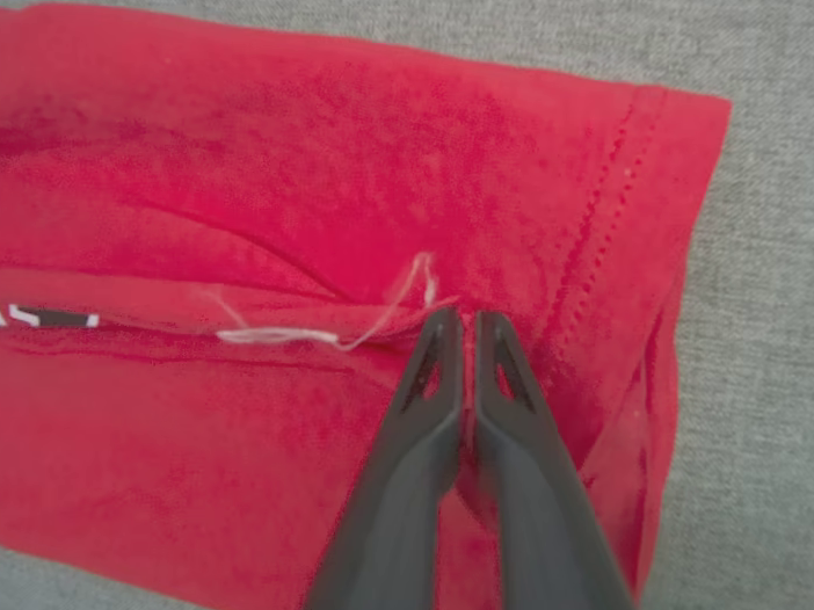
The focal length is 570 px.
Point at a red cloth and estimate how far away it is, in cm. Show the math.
Pixel: (124, 166)
Edge pixels: (131, 583), (219, 26)
Size in pixels = √((219 - 131)² + (583 - 26)²) = 564 px
Actual size ≈ 14.1 cm
Depth = focal length · actual size / size in pixels = 570 · 14.1 / 564 = 14.2 cm
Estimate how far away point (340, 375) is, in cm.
13.1
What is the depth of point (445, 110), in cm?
12.2
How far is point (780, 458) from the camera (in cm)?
11.5
